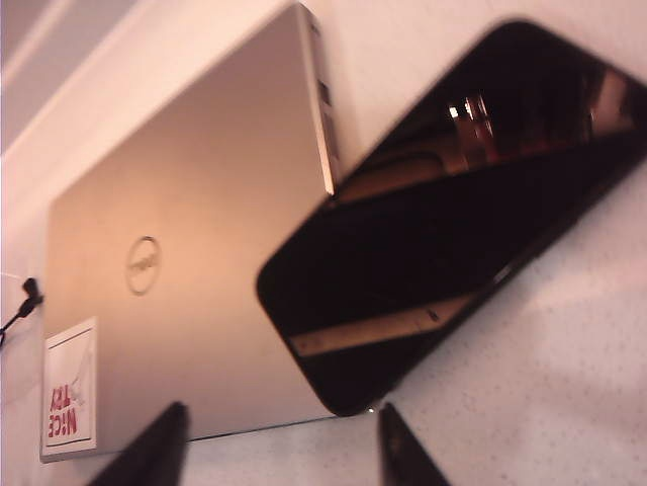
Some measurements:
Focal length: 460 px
camera-to-phone at column 455, row 203 distance:
181 millimeters
depth reading for the point at column 331, row 155:
231 millimeters
the point at column 24, row 309 distance to camera:
461 millimeters
the point at column 596, row 117 distance from lens:
163 millimeters
